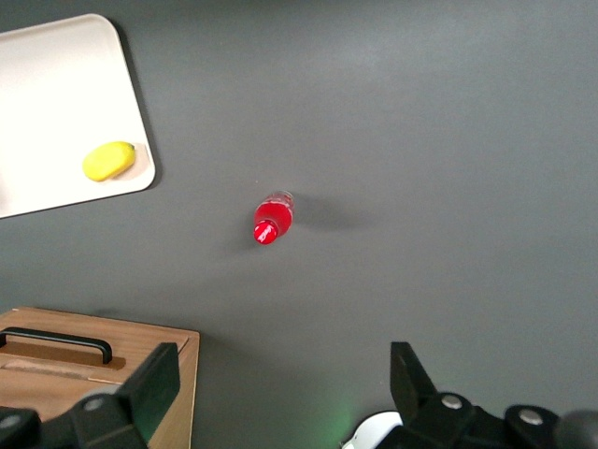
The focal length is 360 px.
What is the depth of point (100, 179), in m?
0.552
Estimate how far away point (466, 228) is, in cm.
60.1
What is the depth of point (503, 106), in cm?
55.8
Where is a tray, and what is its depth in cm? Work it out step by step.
Location: (67, 95)
Edges: (45, 24), (79, 202)
Size in pixels = √((79 - 45)² + (202 - 24)²) = 181 px
True size ≈ 27.0 cm
Depth = focal length × true size / size in pixels = 360 × 27.0 / 181 = 53.7 cm
